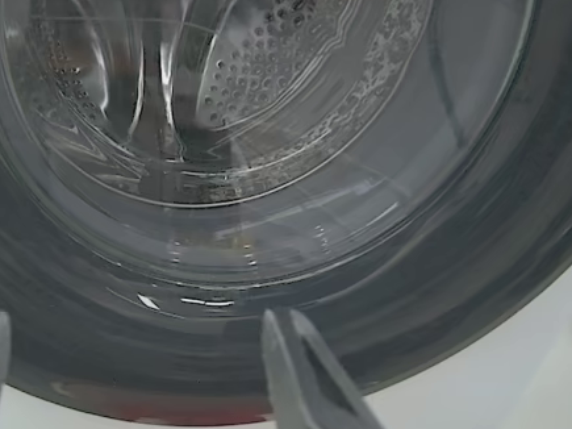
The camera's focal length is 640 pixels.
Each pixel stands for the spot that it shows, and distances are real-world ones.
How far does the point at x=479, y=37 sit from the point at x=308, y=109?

10.4 cm

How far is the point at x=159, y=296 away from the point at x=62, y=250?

7.1 cm

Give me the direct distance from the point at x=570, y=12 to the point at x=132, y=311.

29.9 cm

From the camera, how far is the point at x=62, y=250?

38.2 cm

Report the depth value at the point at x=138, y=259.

40.9 cm

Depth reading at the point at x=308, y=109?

44.6 cm

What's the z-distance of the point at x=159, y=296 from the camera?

41.1 cm

